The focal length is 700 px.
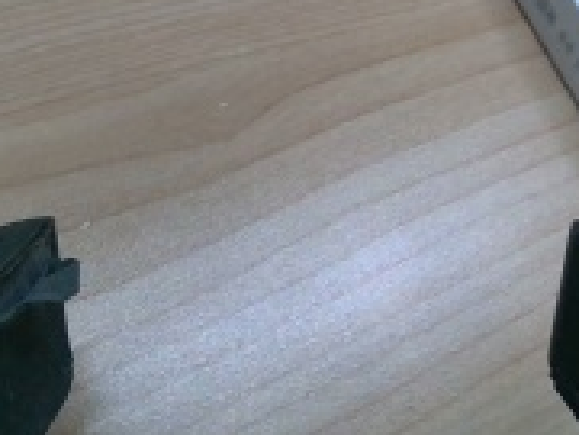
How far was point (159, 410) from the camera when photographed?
0.365 feet

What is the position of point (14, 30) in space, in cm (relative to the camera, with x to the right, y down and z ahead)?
(-5.7, -3.9, 14.6)

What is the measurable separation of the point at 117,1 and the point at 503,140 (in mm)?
90

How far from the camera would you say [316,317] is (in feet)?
0.41

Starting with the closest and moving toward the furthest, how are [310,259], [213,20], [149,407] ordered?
[149,407]
[310,259]
[213,20]

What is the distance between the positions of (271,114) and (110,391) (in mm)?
67

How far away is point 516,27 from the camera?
0.18m

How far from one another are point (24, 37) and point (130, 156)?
37 millimetres

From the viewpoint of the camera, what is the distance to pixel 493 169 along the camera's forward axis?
15.1 centimetres

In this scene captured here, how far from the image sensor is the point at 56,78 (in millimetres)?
142

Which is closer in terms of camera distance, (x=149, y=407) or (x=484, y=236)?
(x=149, y=407)

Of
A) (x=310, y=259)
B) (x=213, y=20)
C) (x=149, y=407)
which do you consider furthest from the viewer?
(x=213, y=20)

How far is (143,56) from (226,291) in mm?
56

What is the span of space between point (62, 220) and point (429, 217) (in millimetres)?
71

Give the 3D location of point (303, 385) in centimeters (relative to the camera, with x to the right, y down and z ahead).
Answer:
(0.2, 2.9, 11.8)

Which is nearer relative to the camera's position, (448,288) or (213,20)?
(448,288)

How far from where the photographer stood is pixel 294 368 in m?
0.12

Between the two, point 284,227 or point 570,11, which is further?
point 570,11

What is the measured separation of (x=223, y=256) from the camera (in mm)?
128

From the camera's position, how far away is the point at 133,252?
12.5cm

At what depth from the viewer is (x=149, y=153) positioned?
0.14 m

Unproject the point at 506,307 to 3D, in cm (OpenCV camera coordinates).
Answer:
(4.2, 1.7, 13.4)

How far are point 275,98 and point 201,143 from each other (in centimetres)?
2.0
